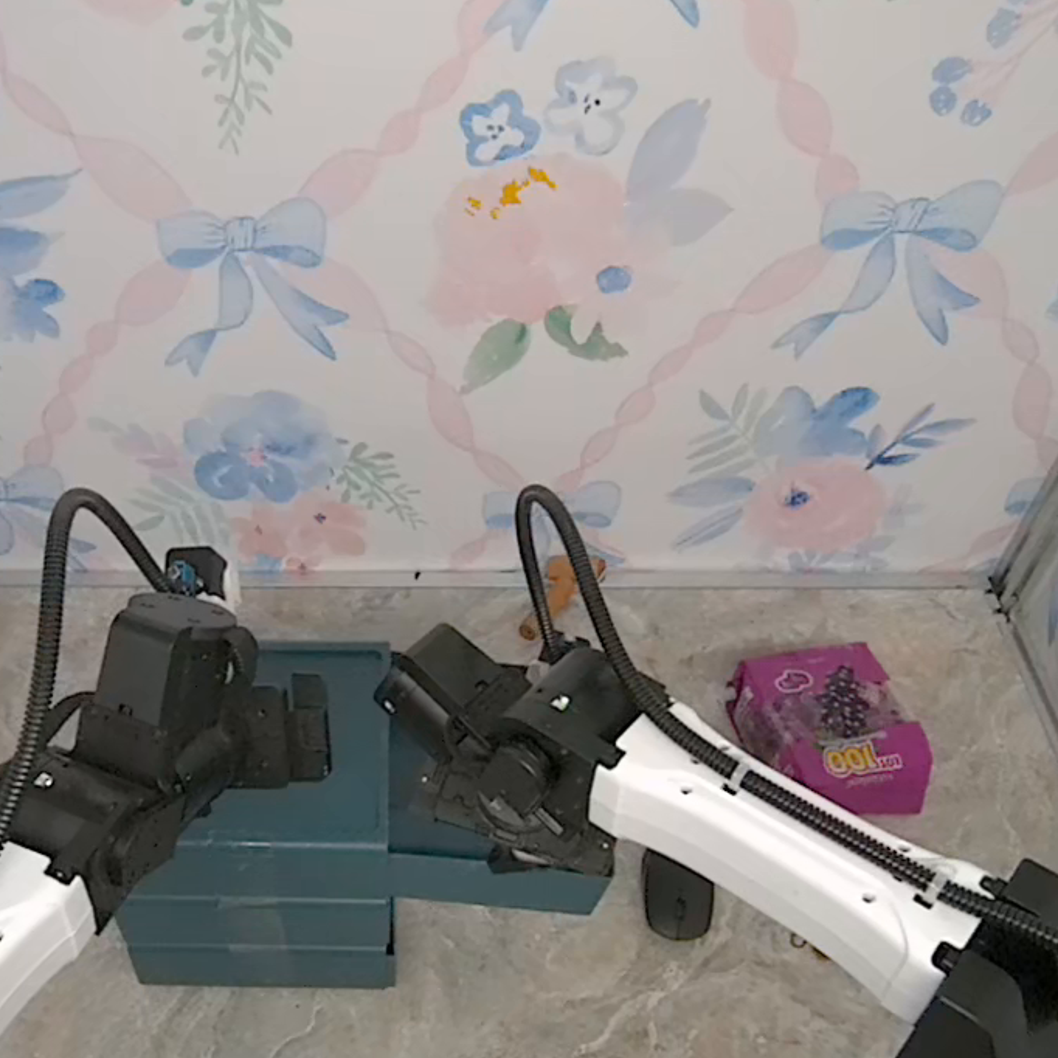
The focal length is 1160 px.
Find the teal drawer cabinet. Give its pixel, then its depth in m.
(276, 889), 0.819 m
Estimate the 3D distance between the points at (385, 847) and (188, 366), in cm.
54.4
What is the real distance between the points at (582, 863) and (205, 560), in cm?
31.7
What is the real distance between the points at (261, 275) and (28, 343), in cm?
22.5
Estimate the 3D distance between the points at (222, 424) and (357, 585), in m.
0.221
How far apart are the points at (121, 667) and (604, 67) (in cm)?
63.2
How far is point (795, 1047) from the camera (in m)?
0.918
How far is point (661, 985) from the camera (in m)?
0.949
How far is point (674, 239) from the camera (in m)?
0.984
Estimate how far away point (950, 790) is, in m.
1.070
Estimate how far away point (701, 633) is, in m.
1.201
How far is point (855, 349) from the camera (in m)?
1.065
